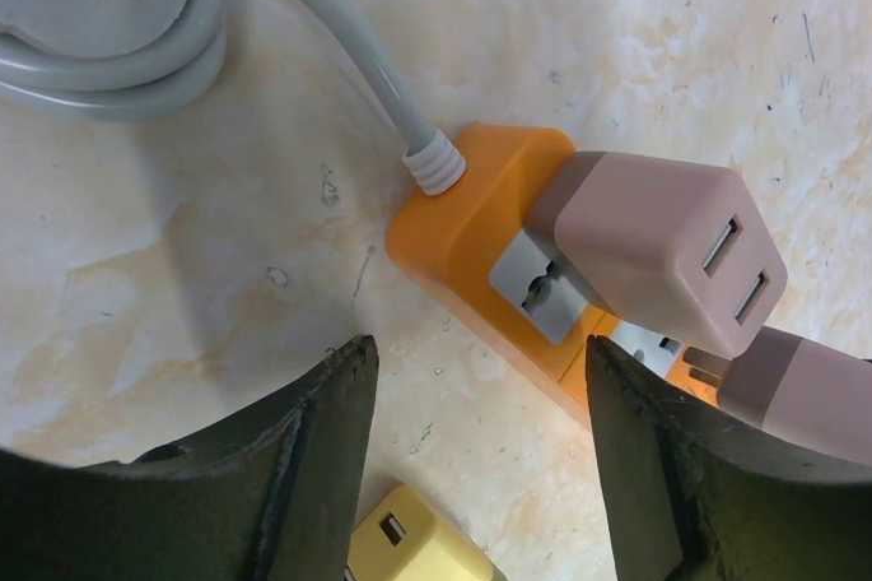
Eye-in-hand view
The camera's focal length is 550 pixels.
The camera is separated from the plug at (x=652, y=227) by 10.4 cm.
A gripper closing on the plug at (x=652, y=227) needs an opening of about 5.7 cm.
